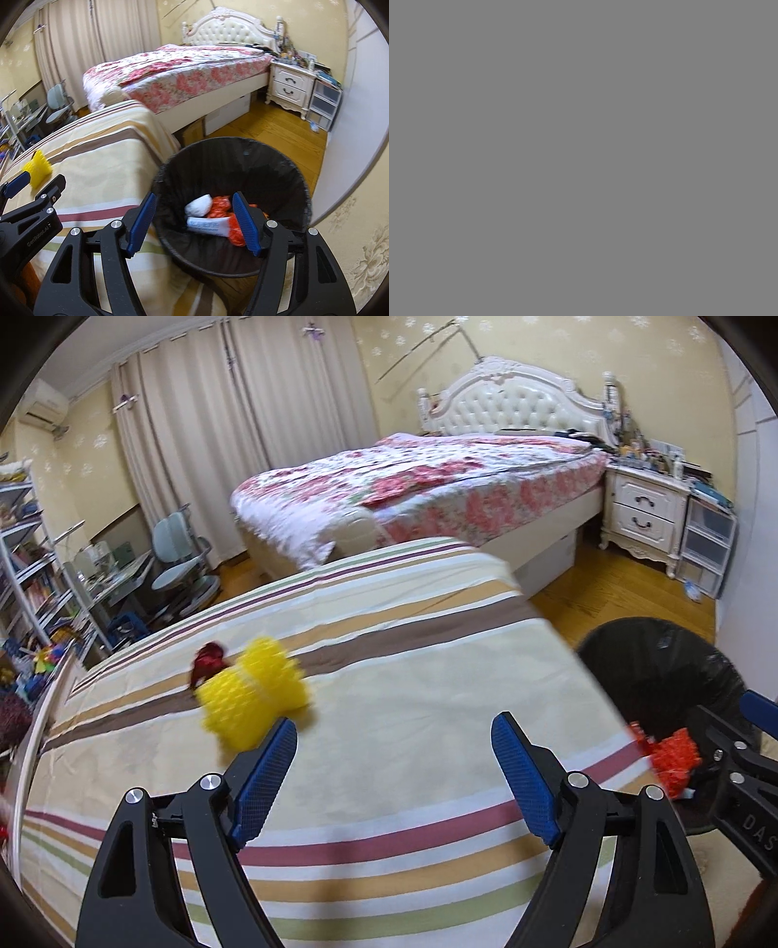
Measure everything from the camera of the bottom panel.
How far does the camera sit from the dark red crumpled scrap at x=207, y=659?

Along the camera's viewing axis, the dark red crumpled scrap at x=207, y=659 is 22.4 centimetres out.

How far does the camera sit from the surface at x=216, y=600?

Along the camera's viewing axis, the surface at x=216, y=600 is 196.3 centimetres out.

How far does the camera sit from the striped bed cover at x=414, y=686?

Along the camera's viewing axis, the striped bed cover at x=414, y=686 is 19.0 centimetres out.

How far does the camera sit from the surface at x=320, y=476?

Along the camera's viewing axis, the surface at x=320, y=476 is 115.2 centimetres out.

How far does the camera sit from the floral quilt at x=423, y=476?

Along the camera's viewing axis, the floral quilt at x=423, y=476 is 68.5 centimetres out.

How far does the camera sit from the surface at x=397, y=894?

Along the camera's viewing axis, the surface at x=397, y=894 is 9.7 centimetres out.

